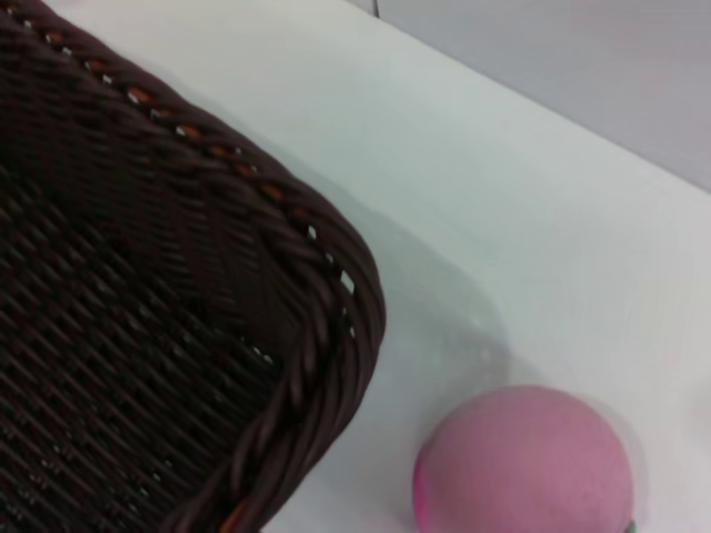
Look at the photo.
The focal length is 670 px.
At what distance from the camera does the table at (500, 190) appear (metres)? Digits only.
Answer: 0.272
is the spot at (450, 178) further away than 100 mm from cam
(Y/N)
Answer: Y
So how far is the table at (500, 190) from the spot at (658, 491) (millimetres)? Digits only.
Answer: 123
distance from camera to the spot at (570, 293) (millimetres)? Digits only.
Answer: 248
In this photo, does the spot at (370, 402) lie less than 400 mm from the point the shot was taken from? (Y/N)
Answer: Y
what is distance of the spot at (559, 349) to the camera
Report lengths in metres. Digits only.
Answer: 0.239
